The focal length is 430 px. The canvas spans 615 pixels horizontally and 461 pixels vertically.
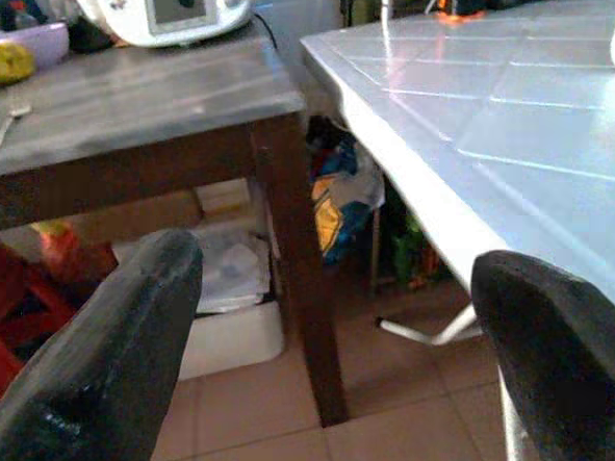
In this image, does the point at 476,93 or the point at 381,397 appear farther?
the point at 381,397

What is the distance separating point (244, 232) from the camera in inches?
39.94

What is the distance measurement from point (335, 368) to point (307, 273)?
0.816ft

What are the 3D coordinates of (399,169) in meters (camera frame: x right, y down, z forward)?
(0.073, -0.049, 0.334)

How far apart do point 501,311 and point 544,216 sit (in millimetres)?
153

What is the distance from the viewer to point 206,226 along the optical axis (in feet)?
3.306

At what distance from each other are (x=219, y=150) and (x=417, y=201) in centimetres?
24.9

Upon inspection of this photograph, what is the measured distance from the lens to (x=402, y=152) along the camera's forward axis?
1.068 ft

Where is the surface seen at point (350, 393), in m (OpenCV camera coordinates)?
(0.096, 0.370, 0.945)

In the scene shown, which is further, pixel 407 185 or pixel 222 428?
pixel 222 428

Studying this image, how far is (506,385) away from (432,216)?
204mm

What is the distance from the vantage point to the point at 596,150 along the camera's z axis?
0.880 ft

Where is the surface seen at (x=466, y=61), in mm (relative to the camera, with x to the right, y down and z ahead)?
(182, -193, 476)

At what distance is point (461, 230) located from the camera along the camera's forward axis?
0.806ft

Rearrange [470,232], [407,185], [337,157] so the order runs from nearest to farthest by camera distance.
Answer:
[470,232] → [407,185] → [337,157]

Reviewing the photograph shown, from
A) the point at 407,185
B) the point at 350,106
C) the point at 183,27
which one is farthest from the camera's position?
the point at 183,27

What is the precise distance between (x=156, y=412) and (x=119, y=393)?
17 mm

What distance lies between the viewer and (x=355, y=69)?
51.1cm

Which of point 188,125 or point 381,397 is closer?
point 188,125

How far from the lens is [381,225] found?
1017mm

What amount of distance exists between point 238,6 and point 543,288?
785 mm

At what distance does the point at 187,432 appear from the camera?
92.1 cm

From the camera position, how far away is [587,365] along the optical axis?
6.4 centimetres
